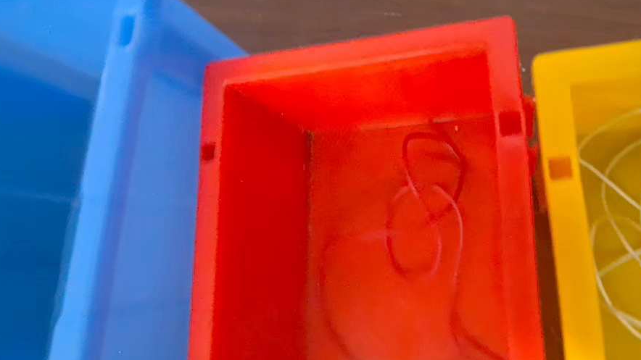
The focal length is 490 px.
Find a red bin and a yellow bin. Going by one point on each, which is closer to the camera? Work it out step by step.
Red bin: pixel (244, 235), depth ~ 19.8 cm
Yellow bin: pixel (557, 235), depth ~ 15.0 cm
Compare the depths: 15.0 < 19.8
Answer: yellow bin
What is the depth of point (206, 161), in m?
0.187
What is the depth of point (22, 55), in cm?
26.8
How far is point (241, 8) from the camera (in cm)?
29.9
